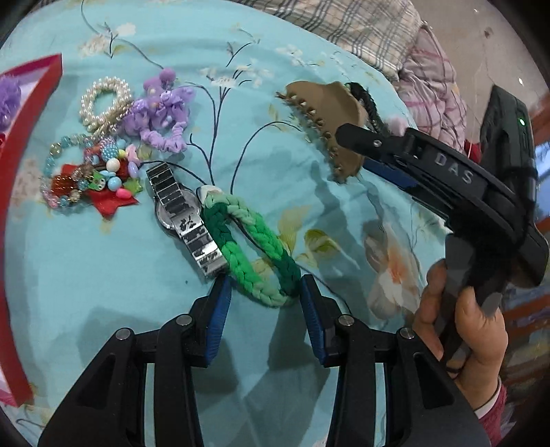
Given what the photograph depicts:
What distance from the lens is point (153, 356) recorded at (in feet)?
0.207

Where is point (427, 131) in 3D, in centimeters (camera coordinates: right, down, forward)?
(60.4, -35.1, 55.8)

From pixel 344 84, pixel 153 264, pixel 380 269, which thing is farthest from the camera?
pixel 344 84

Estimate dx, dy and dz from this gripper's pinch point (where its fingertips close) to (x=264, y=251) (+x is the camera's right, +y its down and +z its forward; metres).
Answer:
(0.000, -0.018, 0.003)

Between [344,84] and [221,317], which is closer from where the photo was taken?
[221,317]

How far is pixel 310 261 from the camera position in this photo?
0.142 meters

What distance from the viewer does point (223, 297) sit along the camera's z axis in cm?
10.2

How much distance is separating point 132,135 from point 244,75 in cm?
13.0

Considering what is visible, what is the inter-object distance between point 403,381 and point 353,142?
137 millimetres

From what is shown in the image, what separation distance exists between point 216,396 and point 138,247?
0.329 ft

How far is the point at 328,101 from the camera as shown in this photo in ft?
0.532

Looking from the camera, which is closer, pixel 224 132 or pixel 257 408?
pixel 257 408

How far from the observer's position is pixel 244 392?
0.317 ft

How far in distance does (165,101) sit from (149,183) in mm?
66

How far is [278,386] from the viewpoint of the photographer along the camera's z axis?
103mm

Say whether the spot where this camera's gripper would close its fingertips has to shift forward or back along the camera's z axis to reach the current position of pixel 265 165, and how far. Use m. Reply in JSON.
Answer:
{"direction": "forward", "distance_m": 0.027}

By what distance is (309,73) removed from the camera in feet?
0.714

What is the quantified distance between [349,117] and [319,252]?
0.387ft

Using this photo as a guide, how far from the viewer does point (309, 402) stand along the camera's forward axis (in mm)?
103

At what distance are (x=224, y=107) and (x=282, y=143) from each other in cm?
6.0

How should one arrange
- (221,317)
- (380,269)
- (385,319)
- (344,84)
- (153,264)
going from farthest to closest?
(344,84), (380,269), (385,319), (153,264), (221,317)

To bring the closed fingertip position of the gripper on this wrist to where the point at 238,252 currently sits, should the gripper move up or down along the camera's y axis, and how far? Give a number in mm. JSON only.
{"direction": "up", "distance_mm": 19}

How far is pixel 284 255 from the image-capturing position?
130mm

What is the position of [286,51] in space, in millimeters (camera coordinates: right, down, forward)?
(29, -235, 215)

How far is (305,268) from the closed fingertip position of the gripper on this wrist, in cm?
2.9

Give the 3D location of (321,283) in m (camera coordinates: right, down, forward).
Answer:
(0.039, 0.040, 0.139)

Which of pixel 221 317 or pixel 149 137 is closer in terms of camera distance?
pixel 221 317
